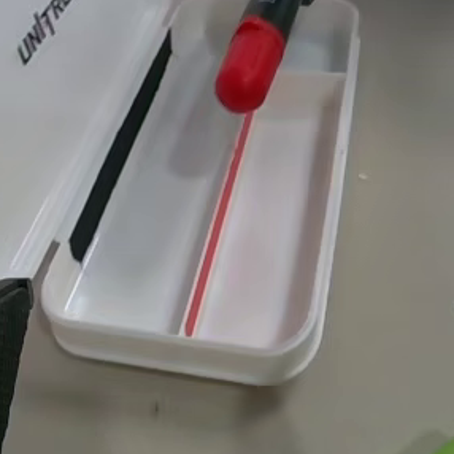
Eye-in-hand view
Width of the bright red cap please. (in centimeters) 1.6
